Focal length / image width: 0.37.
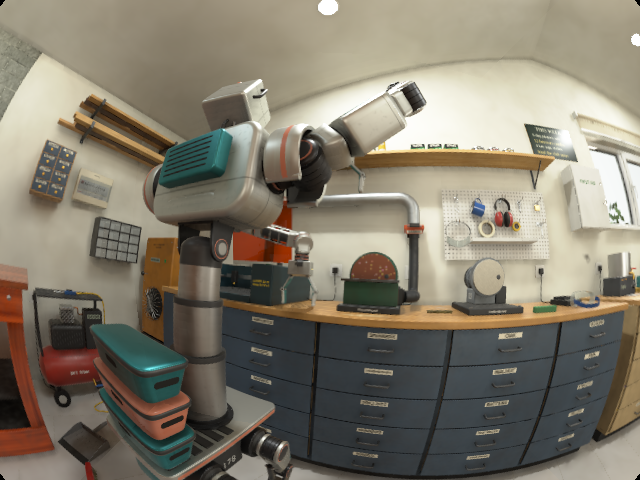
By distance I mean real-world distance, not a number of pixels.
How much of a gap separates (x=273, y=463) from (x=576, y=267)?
6.761ft

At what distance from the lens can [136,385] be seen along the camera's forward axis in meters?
0.27

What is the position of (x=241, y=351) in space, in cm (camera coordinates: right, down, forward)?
(-37.1, 52.8, 100.4)

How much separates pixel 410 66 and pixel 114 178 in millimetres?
2696

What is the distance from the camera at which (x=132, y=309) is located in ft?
5.16

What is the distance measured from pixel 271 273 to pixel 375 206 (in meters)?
0.86

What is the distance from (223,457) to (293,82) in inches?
91.85

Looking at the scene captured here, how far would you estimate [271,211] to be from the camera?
0.59 meters

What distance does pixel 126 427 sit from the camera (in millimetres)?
264

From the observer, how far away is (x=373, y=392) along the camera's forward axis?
78.5 centimetres

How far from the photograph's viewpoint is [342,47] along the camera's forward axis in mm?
1411

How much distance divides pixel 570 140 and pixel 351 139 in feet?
7.07

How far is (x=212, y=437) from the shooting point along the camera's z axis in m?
0.41

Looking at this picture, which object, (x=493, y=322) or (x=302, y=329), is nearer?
(x=493, y=322)

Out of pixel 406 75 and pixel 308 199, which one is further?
pixel 406 75

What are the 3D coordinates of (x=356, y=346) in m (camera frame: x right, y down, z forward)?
(0.140, 0.407, 0.844)

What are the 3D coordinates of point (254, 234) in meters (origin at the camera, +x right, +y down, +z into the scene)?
(-0.294, -0.025, 1.043)

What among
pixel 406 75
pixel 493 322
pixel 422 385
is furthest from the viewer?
pixel 406 75

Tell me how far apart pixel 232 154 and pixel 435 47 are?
6.617 ft

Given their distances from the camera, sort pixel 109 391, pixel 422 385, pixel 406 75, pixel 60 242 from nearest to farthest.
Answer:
pixel 109 391
pixel 422 385
pixel 60 242
pixel 406 75

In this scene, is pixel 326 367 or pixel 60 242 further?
pixel 60 242

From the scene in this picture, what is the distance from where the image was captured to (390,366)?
78.6cm

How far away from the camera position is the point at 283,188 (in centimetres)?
59.5
